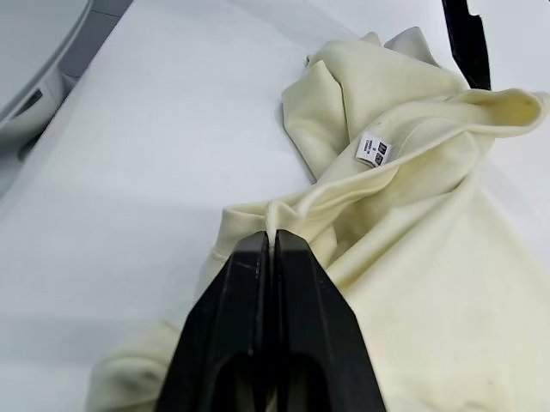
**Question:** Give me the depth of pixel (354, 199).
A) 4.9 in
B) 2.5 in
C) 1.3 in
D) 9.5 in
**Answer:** A) 4.9 in

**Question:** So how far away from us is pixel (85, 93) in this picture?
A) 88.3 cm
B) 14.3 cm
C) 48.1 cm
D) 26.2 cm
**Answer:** B) 14.3 cm

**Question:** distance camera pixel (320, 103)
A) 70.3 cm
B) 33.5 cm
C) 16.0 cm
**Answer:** C) 16.0 cm

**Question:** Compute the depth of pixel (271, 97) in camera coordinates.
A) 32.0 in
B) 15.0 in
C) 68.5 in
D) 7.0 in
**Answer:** D) 7.0 in

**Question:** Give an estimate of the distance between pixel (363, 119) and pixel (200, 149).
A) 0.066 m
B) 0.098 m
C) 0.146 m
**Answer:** B) 0.098 m

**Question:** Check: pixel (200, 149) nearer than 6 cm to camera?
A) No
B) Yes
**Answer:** A) No

